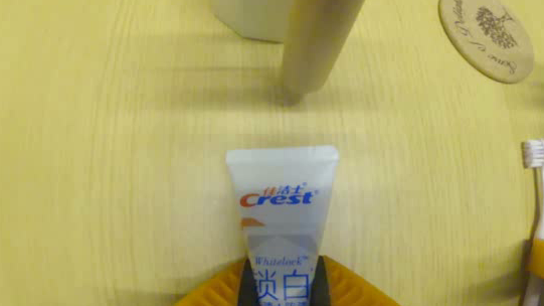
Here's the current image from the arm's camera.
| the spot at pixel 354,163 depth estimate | 7in |
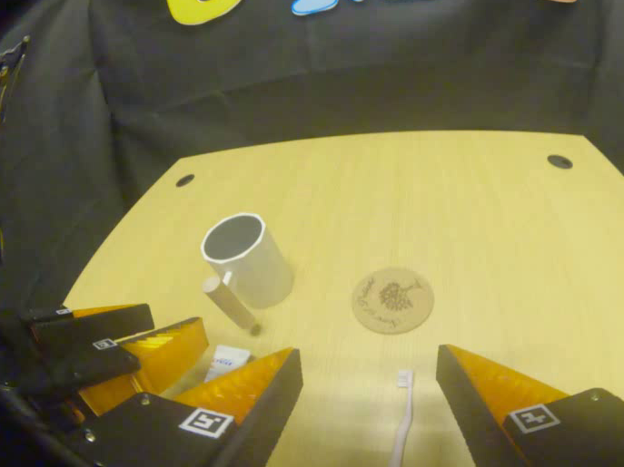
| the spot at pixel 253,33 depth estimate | 21in |
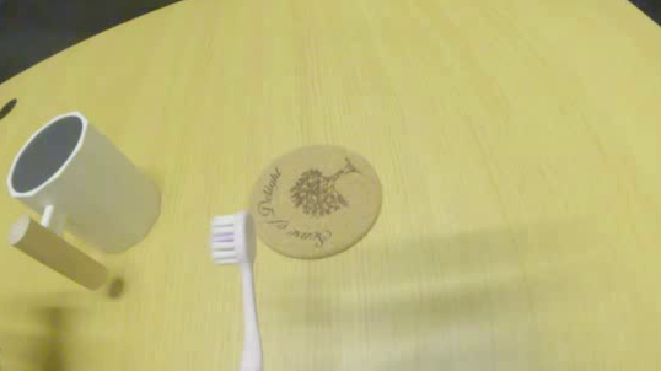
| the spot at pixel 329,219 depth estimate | 10in |
